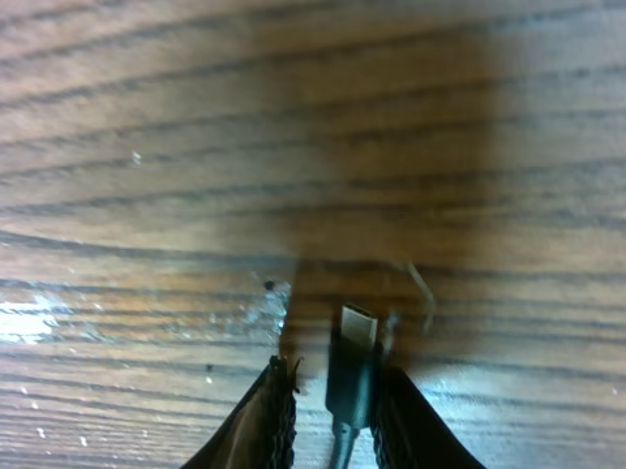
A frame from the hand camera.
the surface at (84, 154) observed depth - 3.6 in
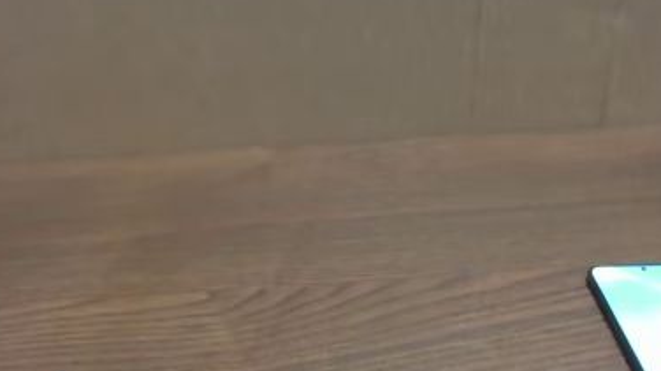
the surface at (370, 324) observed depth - 14.2 in
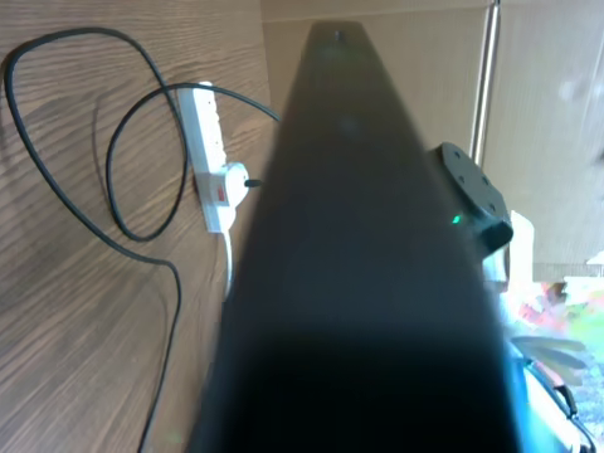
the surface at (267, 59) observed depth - 33.2 in
